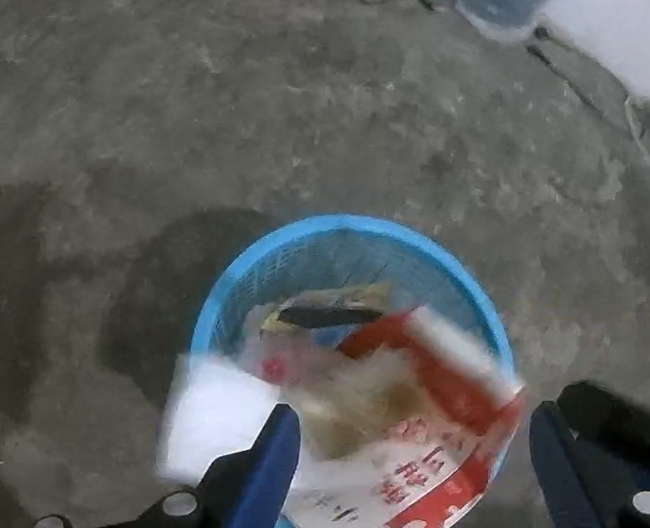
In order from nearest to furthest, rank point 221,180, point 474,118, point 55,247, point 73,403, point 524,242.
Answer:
1. point 73,403
2. point 55,247
3. point 221,180
4. point 524,242
5. point 474,118

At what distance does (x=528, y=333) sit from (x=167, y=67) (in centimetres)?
65.7

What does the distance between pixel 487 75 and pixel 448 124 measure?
0.191 m

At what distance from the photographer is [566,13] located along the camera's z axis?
0.961 m

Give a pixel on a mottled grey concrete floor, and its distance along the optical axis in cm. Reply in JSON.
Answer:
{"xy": [183, 114], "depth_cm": 61.0}

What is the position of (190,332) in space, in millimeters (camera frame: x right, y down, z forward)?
(-152, 73, 513)

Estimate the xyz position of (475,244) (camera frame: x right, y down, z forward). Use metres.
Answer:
(0.217, -0.030, 0.666)

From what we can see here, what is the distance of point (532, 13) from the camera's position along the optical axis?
0.870 m

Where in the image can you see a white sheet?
(210, 423)

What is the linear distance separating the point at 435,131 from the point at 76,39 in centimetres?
59.8

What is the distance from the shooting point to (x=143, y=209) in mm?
549

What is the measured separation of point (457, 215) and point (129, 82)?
52.0cm

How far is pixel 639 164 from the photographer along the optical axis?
0.904 m

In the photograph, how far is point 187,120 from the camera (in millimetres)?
610

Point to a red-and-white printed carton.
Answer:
(438, 462)

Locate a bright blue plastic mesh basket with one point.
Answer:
[260, 261]

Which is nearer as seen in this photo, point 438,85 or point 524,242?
point 524,242

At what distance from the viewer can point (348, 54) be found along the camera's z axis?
2.420 feet

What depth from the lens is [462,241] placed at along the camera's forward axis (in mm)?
663

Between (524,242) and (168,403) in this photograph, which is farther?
(524,242)

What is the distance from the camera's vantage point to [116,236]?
0.527m
